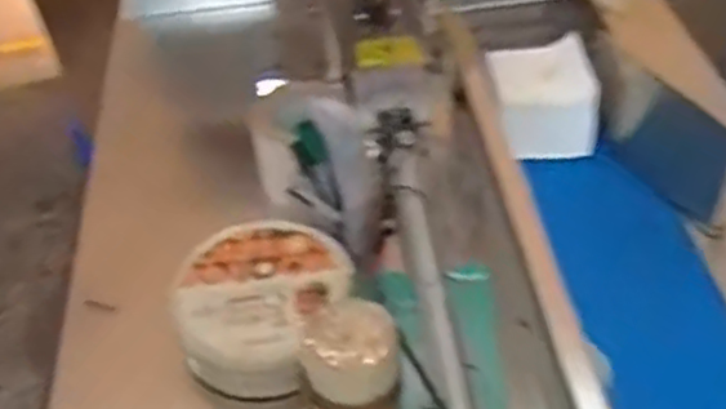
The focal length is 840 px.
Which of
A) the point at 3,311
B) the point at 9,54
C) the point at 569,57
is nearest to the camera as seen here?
the point at 569,57

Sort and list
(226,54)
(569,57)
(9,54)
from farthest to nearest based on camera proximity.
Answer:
(9,54) > (226,54) > (569,57)

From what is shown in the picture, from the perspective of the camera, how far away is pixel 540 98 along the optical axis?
3.414 ft

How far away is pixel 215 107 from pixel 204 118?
0.03 metres

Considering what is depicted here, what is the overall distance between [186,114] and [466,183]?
527 mm

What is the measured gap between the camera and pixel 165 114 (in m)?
1.35

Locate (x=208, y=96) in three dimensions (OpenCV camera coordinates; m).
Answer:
(-0.254, -0.178, 1.389)

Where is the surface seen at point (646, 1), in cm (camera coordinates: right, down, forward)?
(32.5, -23.2, 94.5)

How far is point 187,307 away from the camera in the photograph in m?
0.84

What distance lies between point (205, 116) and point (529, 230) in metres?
0.77

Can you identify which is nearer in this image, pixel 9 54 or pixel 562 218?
pixel 562 218

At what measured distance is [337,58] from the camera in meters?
1.21

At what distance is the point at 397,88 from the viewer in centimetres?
112.6

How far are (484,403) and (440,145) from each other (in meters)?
0.43

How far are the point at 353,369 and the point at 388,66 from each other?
527 mm

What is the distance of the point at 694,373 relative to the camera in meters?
0.82

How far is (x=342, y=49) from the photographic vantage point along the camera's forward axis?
120.1 cm

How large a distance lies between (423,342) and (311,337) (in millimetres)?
148

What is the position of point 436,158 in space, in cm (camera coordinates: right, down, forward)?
(9.6, -6.1, 109.2)

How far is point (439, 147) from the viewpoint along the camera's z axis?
110.2 cm

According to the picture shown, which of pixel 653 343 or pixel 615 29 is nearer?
pixel 653 343

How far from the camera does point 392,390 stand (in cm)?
74.5

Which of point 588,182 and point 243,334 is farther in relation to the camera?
point 588,182
